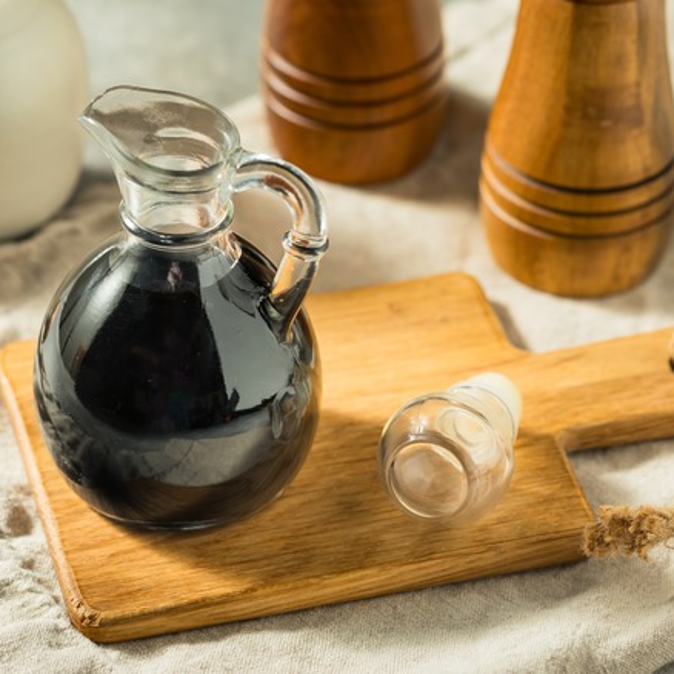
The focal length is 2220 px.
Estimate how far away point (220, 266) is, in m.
0.712
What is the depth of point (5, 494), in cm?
80.1
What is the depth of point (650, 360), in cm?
84.3
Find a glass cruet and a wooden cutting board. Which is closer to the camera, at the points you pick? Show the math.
Glass cruet: pixel (183, 326), depth ≈ 70.5 cm
Wooden cutting board: pixel (348, 483), depth ≈ 78.8 cm
Compare the depths: 70.5 < 78.8
Answer: glass cruet
